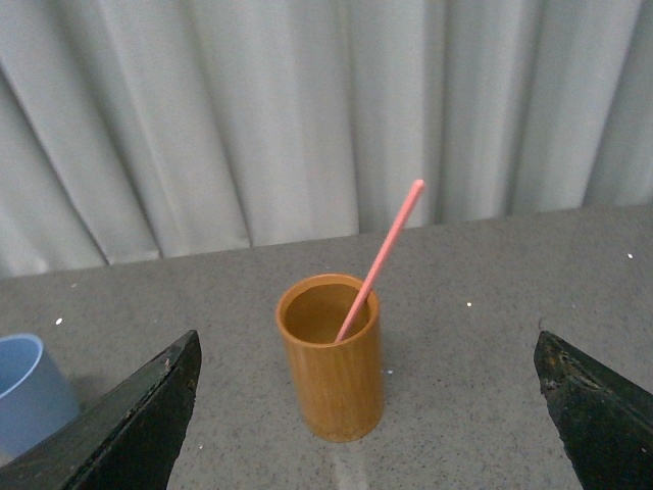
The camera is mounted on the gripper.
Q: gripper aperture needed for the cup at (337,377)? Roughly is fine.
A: 3 inches.
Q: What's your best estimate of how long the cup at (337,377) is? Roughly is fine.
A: 6 inches.
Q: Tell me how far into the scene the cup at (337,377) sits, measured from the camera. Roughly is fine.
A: 12 inches.
